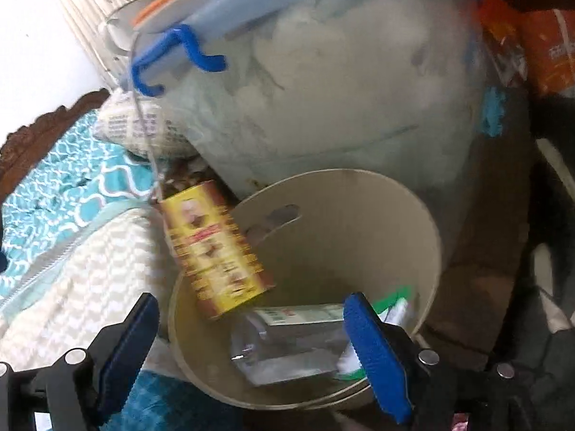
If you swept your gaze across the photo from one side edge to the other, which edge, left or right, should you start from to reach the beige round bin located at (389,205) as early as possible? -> right
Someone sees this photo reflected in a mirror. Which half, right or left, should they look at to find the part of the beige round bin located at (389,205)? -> left
